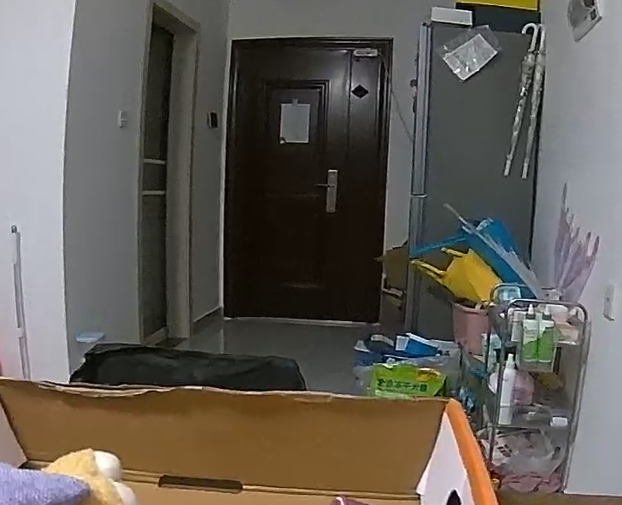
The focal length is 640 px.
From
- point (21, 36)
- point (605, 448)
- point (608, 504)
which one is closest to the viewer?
point (608, 504)

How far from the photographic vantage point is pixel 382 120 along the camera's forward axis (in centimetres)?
457.2

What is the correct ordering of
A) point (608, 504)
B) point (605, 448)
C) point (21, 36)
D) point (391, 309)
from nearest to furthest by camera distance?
1. point (608, 504)
2. point (605, 448)
3. point (21, 36)
4. point (391, 309)

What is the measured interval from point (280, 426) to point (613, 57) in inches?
65.97

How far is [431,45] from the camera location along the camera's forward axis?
2.769 meters

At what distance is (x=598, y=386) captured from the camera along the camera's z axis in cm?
160.1

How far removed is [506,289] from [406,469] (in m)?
1.819

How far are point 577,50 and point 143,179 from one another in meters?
2.452

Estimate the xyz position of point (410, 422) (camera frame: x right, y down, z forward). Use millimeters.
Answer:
(62, 105, 383)

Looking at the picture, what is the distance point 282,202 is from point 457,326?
2.376m

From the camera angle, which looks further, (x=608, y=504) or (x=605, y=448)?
(x=605, y=448)

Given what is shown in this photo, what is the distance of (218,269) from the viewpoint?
4.764 m

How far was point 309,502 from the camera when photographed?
379mm

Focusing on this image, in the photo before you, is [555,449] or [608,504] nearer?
[608,504]

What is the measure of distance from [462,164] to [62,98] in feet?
5.766

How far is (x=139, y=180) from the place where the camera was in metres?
3.397

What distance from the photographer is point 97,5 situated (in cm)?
272.4

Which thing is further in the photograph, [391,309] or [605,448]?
[391,309]

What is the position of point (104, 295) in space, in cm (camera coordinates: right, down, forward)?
(-101.3, 17.5, 302.7)

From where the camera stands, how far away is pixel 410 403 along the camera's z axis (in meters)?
0.380

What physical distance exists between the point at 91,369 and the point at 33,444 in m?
0.818

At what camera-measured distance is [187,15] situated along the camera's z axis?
12.704 feet

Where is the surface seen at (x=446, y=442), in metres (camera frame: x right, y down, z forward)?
(0.078, 0.108, 0.350)
